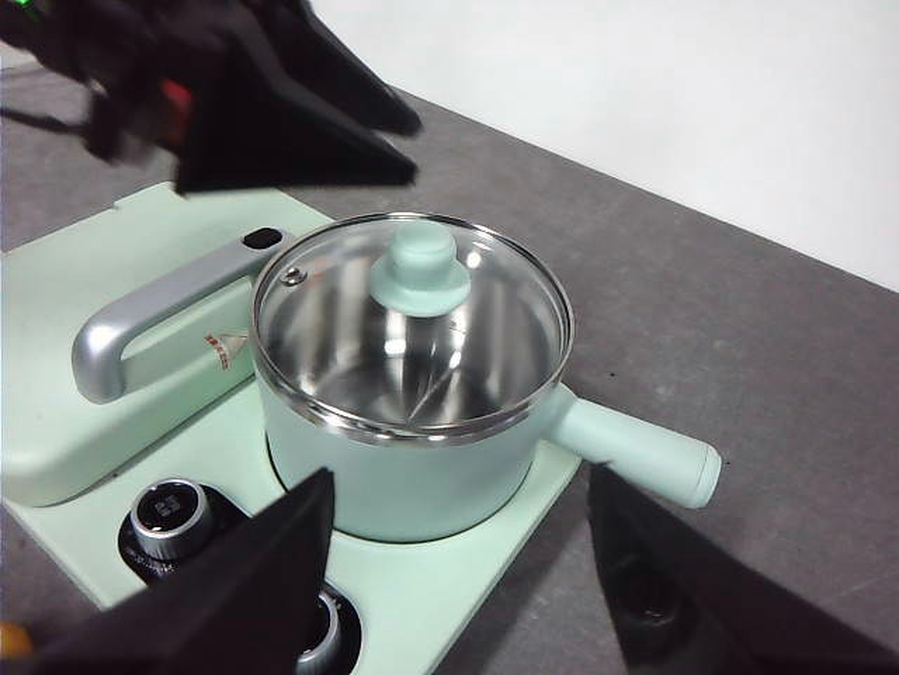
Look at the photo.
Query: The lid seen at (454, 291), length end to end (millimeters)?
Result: 154 mm or so.
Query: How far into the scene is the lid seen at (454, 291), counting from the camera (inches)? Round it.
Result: Around 12 in.
